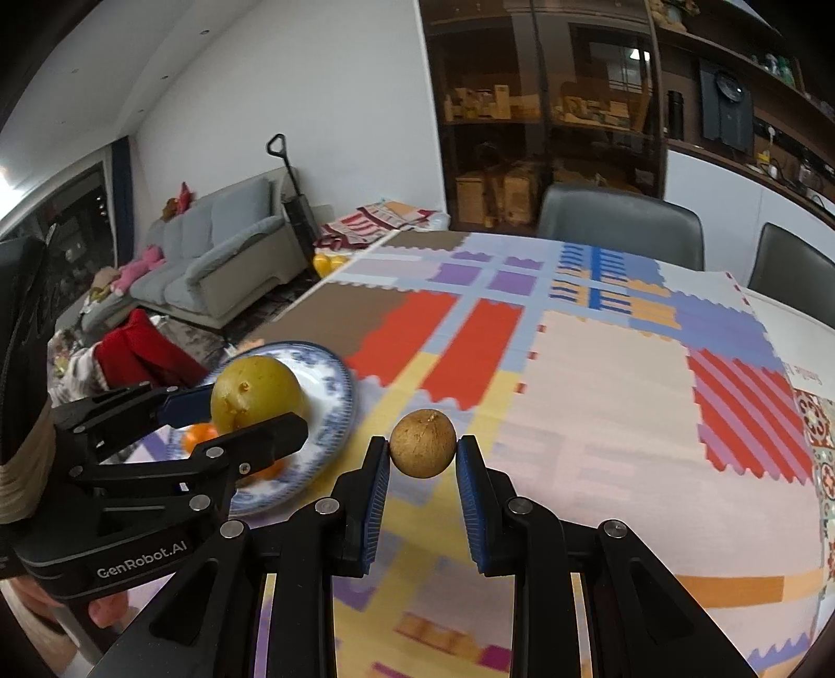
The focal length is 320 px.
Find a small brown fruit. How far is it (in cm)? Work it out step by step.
Location: (421, 443)
Edges: (422, 409), (422, 477)
Size in the image = 477 - 409 = 68 px
Real size ≈ 2.6 cm
Distance = focal length × real size / size in the image = 320 × 2.6 / 68 = 12.2 cm
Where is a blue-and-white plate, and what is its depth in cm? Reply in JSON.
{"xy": [323, 375], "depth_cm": 32.0}
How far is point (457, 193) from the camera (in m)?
1.22
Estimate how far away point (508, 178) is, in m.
1.12
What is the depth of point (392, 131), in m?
1.34
